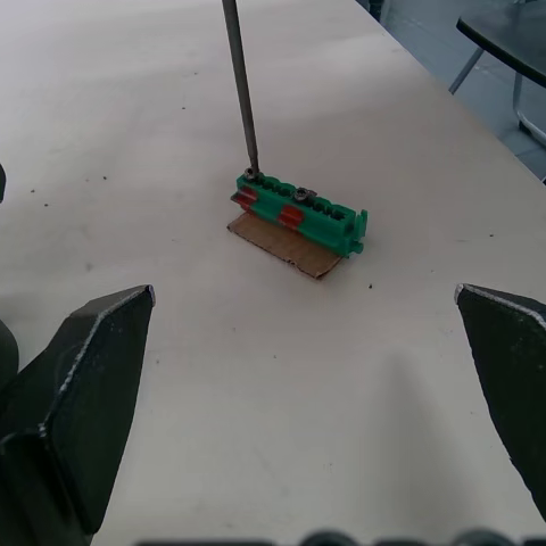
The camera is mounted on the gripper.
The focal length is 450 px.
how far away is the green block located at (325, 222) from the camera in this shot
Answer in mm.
approx. 142 mm

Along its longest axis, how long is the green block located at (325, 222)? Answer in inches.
approx. 2 in

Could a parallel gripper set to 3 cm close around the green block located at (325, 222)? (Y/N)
Y

